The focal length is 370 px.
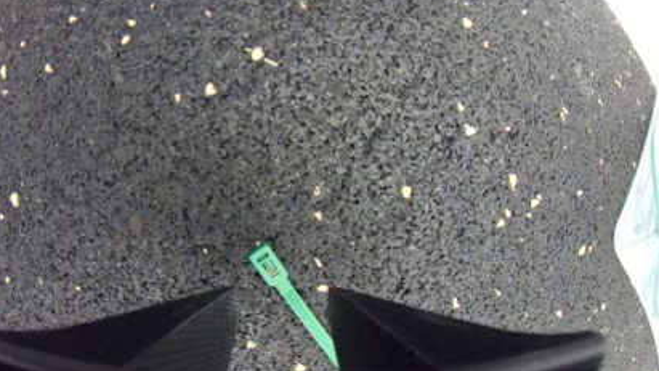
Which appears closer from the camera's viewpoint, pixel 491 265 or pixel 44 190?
pixel 44 190

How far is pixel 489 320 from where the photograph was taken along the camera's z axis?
0.15 m

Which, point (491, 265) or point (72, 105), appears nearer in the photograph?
point (72, 105)

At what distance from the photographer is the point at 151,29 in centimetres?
12.0

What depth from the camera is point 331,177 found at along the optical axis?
13.4 centimetres

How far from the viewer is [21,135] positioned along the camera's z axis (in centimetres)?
10.9

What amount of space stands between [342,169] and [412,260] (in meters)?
0.05

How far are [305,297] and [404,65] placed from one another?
9.9 cm

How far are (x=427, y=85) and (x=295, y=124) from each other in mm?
57

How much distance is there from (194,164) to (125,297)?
59 mm

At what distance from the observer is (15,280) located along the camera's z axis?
0.11 metres

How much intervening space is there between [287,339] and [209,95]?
0.319 feet

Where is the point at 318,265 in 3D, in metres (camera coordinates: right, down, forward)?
(-0.004, 0.030, 0.134)

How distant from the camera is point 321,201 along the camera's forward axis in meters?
0.13

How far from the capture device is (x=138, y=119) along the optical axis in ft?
0.39

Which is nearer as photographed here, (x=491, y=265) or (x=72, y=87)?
(x=72, y=87)

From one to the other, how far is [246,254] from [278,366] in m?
0.05

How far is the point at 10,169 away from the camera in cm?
10.8

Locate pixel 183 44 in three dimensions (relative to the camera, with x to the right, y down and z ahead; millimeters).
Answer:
(-54, -54, 122)

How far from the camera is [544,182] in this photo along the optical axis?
0.16 m

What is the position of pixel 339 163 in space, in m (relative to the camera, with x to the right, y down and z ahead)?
(0.004, -0.008, 0.135)
